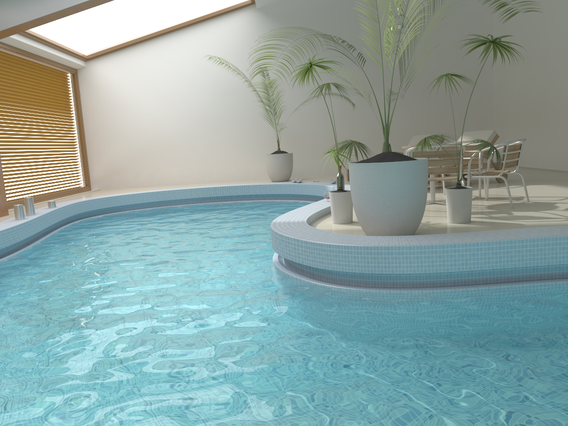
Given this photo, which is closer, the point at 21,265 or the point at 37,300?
the point at 37,300

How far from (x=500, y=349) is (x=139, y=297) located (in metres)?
2.57

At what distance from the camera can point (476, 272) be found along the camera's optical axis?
3.56 meters

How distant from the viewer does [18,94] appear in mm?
9921

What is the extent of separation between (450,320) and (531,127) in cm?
894

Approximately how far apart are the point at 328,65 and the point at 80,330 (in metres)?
10.2

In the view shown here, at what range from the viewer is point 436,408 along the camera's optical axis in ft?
6.48

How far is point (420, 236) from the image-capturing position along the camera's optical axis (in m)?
3.74

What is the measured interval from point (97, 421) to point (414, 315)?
1.87 m

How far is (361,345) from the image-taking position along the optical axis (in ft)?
8.64

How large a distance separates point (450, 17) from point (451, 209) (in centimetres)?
904

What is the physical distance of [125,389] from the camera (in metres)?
2.31

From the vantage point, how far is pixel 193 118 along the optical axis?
40.3 feet

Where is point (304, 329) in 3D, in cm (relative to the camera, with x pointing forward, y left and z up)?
(290, -12, -69)

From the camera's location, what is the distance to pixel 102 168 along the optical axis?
40.9 ft

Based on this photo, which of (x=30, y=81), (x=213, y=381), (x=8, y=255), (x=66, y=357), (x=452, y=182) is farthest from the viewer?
(x=30, y=81)

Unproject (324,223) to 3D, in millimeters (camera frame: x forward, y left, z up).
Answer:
(5119, -418, -107)

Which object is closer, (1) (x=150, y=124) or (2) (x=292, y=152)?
(2) (x=292, y=152)

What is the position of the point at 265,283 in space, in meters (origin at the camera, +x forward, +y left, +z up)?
(3.93, 0.14, -0.57)

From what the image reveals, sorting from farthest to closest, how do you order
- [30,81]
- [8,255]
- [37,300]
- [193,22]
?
1. [193,22]
2. [30,81]
3. [8,255]
4. [37,300]

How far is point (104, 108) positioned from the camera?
40.2 feet

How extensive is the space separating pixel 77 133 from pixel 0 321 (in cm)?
989

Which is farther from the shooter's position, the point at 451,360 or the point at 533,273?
the point at 533,273
